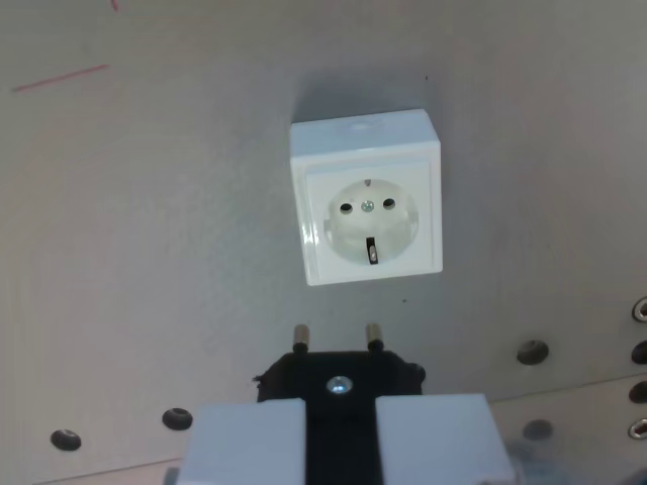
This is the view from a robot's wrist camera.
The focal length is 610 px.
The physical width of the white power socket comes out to 0.06 metres.
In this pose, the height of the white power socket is 0.05 metres.
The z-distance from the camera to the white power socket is 0.27 metres.
